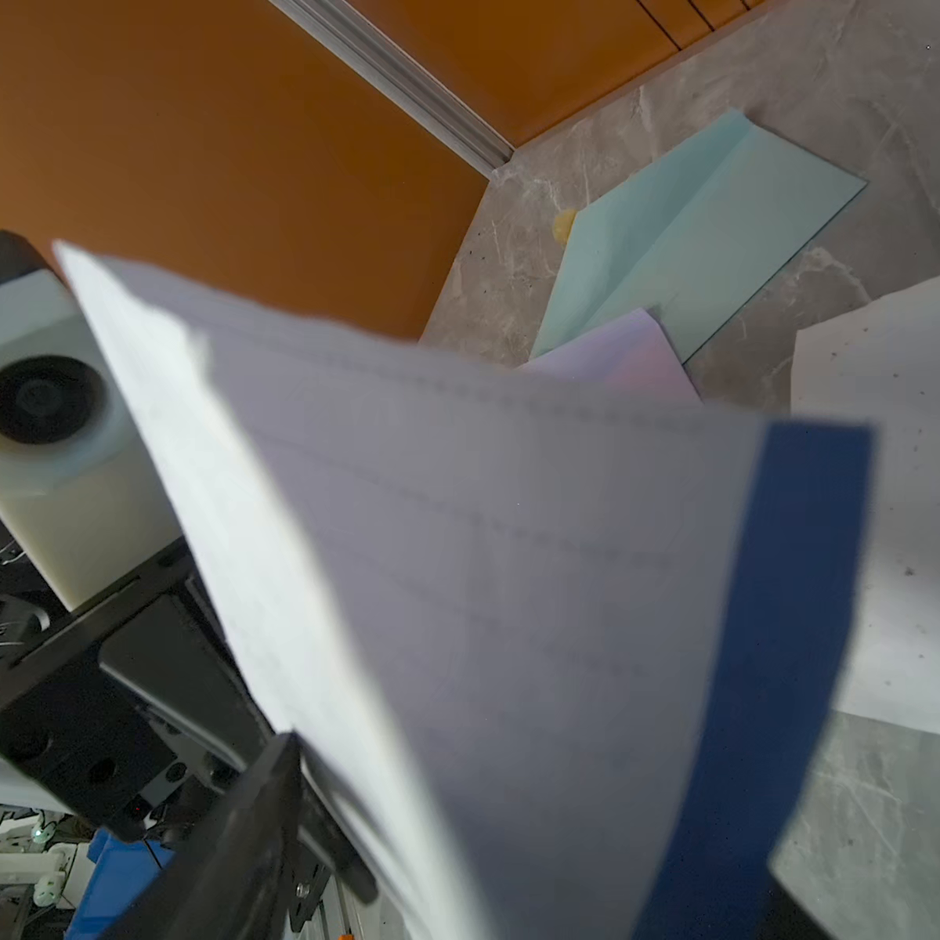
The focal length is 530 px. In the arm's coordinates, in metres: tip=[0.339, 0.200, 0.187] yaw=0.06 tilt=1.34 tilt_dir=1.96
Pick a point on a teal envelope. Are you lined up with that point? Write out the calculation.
Teal envelope: pixel (704, 219)
Going straight down, the gripper lands at: (894, 850)
Offset right in the picture ≈ 0.041 m, after correcting for the viewing angle (in raw pixels, the point is left of the landing spot)
Offset up in the picture ≈ 0.331 m
Picture right, in the arm's axes = (cos(yaw), sin(yaw)) = (cos(0.06), sin(0.06)) = (0.998, 0.060)
Picture up, in the arm's axes = (-sin(yaw), cos(yaw)) = (-0.060, 0.998)
Move = offset right × picture right + offset up × picture up = 0.041 × (0.998, 0.060) + 0.331 × (-0.060, 0.998) = (0.021, 0.333) m
Goal = tip + move = (0.339, 0.200) + (0.021, 0.333) = (0.360, 0.533) m
Distance to move = √(0.021² + 0.333²) = 0.334 m
Lined up (within 0.02 m)? 0.334 ≥ 0.02, so no
